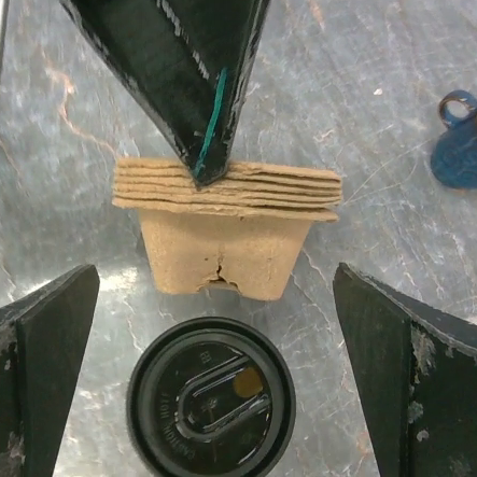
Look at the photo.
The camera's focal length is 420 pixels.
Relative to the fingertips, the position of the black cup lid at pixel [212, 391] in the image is lower.
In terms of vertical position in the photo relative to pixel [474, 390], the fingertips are further up.
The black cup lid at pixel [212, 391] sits 93 mm from the gripper's fingertips.
